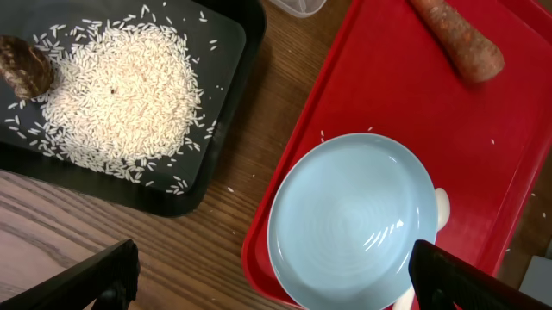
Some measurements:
[request] To get to the pale-blue plate seen at [354, 212], what vertical direction in the photo does the carrot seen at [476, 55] need to move in?
A: down B: up
[reply] A
[request] Which horizontal direction does the carrot take toward the pale-blue plate seen at [354, 212] in this image, right or left?
A: right B: left
[reply] B
